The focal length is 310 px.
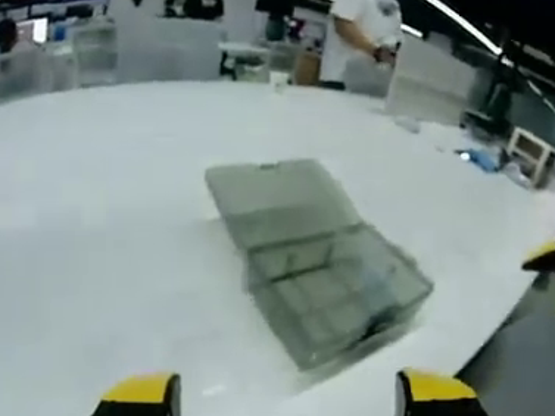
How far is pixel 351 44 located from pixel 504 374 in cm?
160.7

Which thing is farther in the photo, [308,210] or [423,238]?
[423,238]

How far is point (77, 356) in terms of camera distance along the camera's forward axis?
0.200 meters

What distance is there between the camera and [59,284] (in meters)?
0.256

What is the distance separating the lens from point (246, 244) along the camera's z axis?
0.995ft

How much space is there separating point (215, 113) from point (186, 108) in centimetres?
9.1

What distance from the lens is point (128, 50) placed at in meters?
1.075

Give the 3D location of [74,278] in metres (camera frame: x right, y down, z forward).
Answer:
(-0.209, 0.067, 0.267)

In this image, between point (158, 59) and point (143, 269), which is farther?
point (158, 59)

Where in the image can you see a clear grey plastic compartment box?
[315, 268]

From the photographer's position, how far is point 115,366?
0.204 metres

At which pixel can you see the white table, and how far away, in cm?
[52,222], 32.8 cm

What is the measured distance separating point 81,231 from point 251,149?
36.9 centimetres

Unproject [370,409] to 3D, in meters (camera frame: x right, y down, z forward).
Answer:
(0.078, 0.166, 0.213)

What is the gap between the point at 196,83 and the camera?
1.106 m

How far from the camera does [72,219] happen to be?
0.341 meters

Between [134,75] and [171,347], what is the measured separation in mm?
1245

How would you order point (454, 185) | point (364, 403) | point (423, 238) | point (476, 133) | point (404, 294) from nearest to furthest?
1. point (364, 403)
2. point (404, 294)
3. point (423, 238)
4. point (454, 185)
5. point (476, 133)

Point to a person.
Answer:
(368, 30)

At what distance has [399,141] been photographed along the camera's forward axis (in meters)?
0.915
